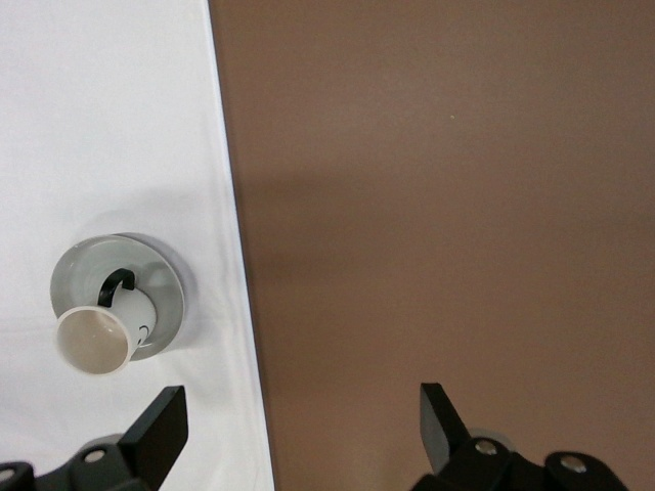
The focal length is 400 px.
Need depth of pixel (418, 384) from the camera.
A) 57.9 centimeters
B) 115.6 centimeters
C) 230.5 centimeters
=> A
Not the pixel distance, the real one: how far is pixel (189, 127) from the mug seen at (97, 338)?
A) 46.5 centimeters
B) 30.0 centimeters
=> B
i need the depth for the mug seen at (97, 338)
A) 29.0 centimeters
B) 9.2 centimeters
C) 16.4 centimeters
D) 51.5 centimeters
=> D
